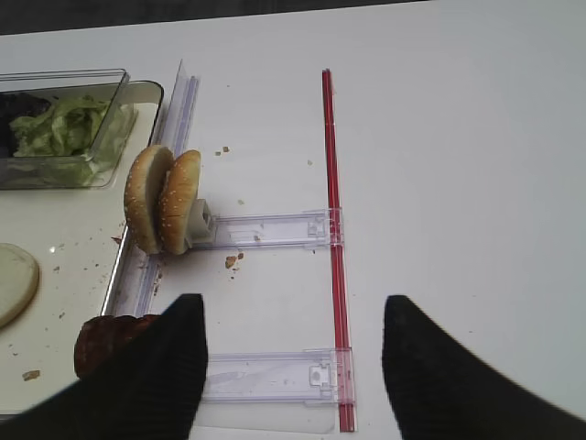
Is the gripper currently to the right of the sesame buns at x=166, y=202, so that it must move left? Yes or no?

yes

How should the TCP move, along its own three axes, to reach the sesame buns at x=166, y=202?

0.095 m left; 0.046 m down; 0.213 m forward

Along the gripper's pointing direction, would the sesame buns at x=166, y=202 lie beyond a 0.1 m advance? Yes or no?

yes

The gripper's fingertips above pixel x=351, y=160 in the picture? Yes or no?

no

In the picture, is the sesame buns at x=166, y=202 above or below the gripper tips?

above

